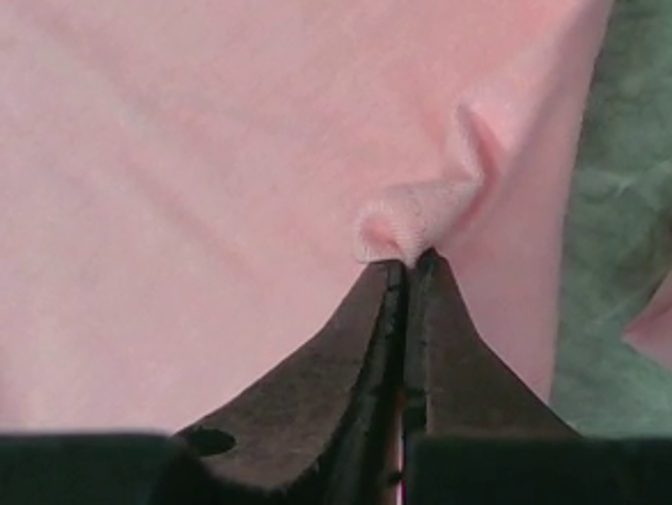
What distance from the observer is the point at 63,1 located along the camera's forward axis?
19.7cm

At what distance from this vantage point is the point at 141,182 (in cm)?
21.3

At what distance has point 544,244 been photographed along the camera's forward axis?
187mm

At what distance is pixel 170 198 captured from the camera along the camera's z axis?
213 millimetres

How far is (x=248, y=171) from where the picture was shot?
20.6cm

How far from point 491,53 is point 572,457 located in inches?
6.22

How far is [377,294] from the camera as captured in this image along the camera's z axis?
4.82 inches

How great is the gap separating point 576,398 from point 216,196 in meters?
0.097

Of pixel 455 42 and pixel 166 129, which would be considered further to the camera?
pixel 166 129

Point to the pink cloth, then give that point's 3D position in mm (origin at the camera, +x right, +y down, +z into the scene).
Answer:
(104,8), at (-50, -53, 196)

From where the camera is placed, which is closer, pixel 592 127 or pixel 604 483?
pixel 604 483

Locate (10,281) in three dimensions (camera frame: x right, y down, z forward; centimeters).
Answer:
(-7.9, 0.6, 23.2)

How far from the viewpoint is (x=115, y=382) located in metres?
0.240

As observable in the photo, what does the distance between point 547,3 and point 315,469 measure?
0.135 m

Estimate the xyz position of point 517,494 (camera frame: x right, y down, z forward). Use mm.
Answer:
(7, 9, 33)

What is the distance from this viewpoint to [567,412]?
0.218 meters

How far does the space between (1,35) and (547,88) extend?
0.120 meters

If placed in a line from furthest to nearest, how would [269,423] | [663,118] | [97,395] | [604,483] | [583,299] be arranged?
1. [97,395]
2. [583,299]
3. [663,118]
4. [269,423]
5. [604,483]
